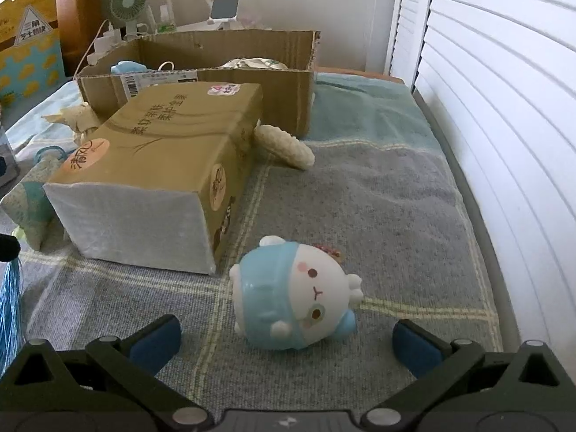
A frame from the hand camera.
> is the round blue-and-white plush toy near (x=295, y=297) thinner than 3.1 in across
yes
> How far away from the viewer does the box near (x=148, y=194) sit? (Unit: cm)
13.9 cm
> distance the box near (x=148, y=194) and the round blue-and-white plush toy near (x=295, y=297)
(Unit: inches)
3.1 in
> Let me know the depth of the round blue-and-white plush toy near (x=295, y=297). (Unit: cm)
12.2 cm
